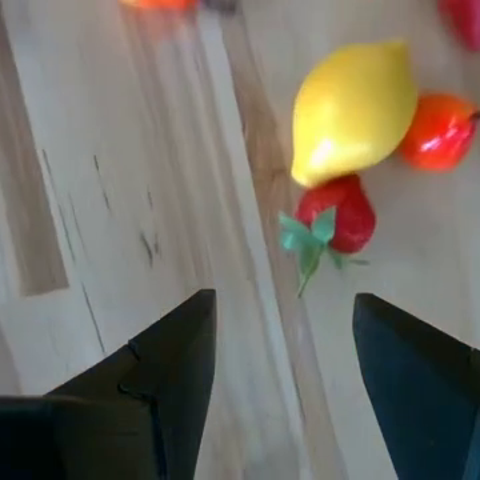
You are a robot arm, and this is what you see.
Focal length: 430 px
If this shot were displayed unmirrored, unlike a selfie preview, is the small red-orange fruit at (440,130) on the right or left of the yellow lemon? right
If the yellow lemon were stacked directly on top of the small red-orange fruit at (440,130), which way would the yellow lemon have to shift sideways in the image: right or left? right
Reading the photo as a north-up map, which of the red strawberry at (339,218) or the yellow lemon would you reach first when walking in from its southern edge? the red strawberry
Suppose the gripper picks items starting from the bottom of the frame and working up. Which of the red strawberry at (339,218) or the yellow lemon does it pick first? the red strawberry
